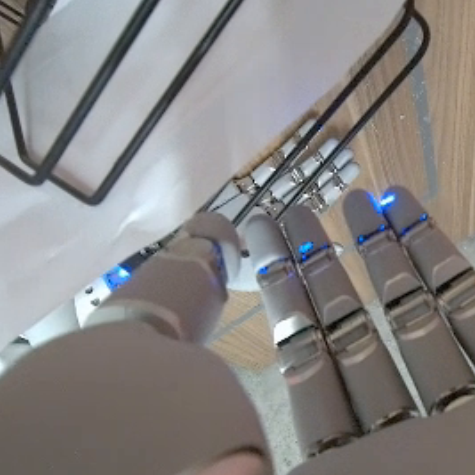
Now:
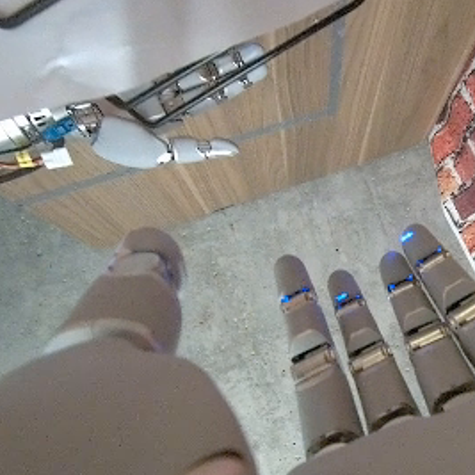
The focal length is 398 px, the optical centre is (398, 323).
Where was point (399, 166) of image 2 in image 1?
out of view
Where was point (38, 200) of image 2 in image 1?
[208, 343]
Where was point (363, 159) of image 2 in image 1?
[473, 229]
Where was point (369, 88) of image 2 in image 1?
[465, 159]
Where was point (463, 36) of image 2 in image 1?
out of view
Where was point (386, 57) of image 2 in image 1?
out of view
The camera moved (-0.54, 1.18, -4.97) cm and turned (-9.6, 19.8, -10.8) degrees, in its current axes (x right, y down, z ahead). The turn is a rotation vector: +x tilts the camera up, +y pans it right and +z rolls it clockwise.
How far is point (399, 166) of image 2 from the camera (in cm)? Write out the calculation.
In image 1: out of view, so can't triangulate
Depth by eye ~ 90.2 cm
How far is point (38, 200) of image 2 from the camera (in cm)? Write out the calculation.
In image 1: (208, 343)
Lens distortion: small, but non-square pixels can throw off triangulation
Depth by eye ~ 57.6 cm
